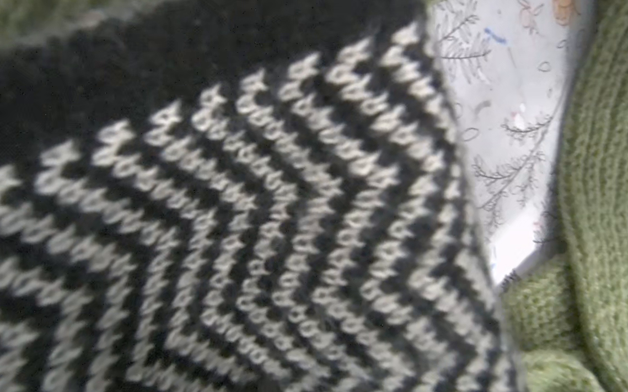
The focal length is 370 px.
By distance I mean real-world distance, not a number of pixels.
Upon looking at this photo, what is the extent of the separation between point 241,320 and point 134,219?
3.4 centimetres

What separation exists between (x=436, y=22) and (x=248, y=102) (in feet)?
0.30

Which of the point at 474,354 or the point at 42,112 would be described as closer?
the point at 42,112

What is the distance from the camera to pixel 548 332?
0.583 feet

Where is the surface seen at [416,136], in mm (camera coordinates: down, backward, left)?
(-11, -80, -20)

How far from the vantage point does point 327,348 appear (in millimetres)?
93

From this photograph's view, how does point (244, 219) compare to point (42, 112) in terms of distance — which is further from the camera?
point (244, 219)

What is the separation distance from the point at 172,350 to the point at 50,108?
5.6cm

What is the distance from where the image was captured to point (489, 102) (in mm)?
153

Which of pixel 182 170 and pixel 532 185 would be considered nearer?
pixel 182 170

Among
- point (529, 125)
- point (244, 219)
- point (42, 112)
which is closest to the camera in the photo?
point (42, 112)

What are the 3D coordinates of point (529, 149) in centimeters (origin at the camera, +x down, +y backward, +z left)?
(-1.8, -16.9, -8.5)

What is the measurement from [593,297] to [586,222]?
2.9cm

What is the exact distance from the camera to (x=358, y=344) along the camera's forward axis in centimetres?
9.2

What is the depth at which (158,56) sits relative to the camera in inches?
2.37

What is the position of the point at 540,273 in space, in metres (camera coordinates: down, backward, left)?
(0.031, -0.179, -0.094)

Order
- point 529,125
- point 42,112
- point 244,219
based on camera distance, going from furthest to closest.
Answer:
point 529,125 > point 244,219 > point 42,112

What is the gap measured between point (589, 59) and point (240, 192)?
6.76 inches

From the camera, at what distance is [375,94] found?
0.244 ft

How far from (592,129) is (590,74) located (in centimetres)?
2.2

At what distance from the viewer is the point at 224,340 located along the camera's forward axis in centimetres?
8.6

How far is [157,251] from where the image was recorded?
0.07 metres

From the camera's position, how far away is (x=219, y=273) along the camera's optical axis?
8.1cm
